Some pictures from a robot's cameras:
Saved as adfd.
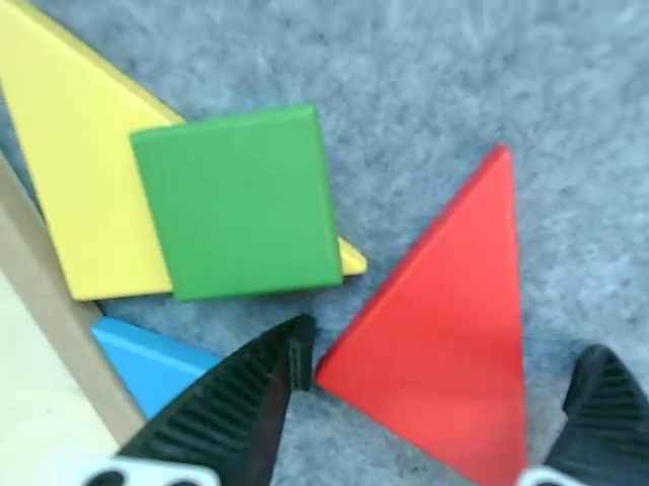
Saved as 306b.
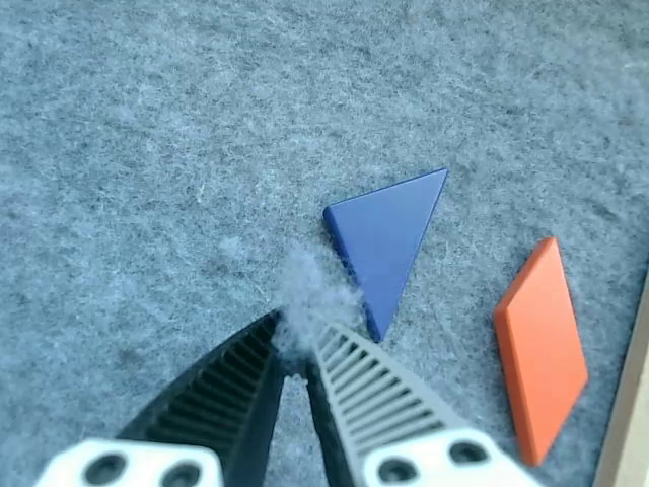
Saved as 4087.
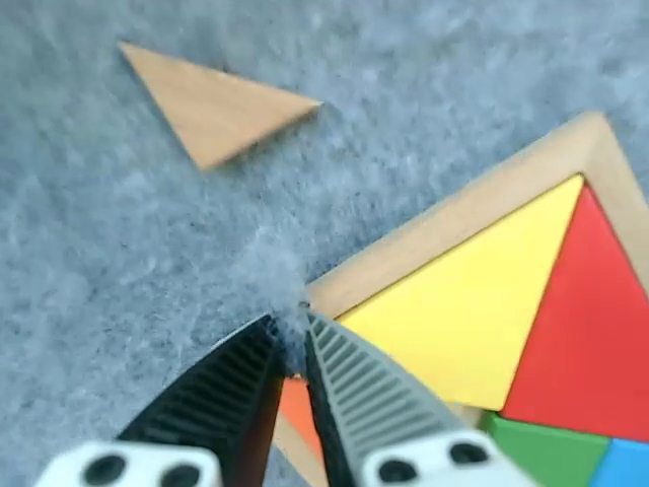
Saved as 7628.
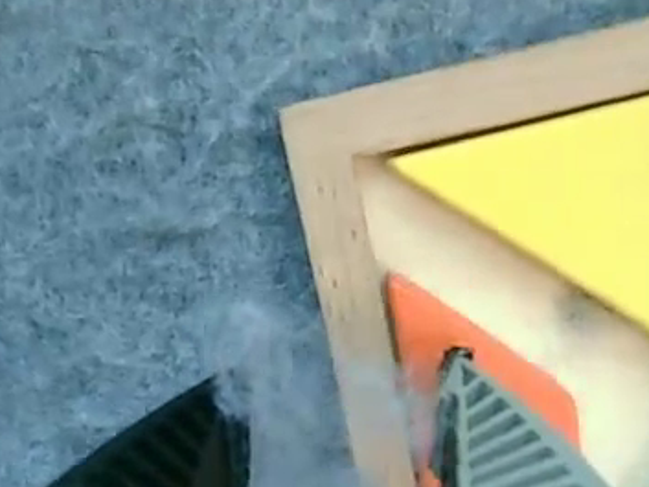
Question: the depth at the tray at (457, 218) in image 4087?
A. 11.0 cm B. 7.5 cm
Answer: A

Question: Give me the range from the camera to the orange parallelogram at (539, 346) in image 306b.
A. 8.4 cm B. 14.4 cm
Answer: B

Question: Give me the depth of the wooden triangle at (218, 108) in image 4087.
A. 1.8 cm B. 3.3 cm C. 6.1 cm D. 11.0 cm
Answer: D

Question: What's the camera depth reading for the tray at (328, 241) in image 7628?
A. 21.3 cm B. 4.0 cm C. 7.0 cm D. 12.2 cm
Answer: D

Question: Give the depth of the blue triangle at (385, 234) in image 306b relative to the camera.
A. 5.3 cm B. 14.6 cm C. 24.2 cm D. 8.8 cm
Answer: B

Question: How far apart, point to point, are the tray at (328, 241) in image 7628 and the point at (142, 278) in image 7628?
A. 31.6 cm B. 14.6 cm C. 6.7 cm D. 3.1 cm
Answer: D

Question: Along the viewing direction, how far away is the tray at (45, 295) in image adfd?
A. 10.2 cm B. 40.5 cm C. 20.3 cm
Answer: A

